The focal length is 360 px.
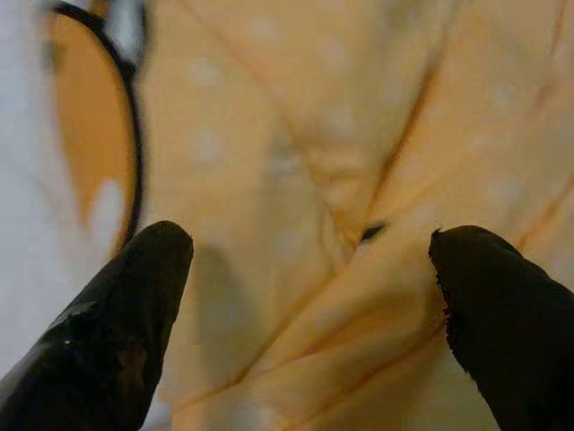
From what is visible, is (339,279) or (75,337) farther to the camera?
(339,279)

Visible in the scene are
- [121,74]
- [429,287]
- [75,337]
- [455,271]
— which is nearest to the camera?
[75,337]

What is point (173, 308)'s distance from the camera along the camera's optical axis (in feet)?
0.272

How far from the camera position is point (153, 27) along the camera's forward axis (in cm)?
13.8

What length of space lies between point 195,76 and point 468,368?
12.5cm

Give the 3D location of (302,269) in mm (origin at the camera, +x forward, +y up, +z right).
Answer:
(131, -21, 5)

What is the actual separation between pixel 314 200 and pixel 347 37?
0.202ft

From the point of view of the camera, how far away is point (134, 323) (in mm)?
68

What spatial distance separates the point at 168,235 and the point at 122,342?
3.6 centimetres

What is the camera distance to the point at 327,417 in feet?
0.389

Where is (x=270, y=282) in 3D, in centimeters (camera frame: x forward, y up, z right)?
(12.9, -2.5, -0.6)

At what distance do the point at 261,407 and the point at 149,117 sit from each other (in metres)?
0.113

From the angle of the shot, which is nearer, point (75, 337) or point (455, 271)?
point (75, 337)

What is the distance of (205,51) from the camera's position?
0.134 m

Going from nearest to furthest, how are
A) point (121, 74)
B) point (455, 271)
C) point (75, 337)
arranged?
point (75, 337) < point (455, 271) < point (121, 74)

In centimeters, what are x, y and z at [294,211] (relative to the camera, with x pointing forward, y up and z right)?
(13.2, 0.0, 0.2)

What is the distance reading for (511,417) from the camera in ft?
0.228

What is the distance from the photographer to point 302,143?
132mm

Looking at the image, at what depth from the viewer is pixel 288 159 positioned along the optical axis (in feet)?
0.435

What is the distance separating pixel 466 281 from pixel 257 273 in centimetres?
6.9

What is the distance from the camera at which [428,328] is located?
11.6 centimetres

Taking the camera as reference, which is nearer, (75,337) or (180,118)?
(75,337)

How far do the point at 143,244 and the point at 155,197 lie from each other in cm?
5.9
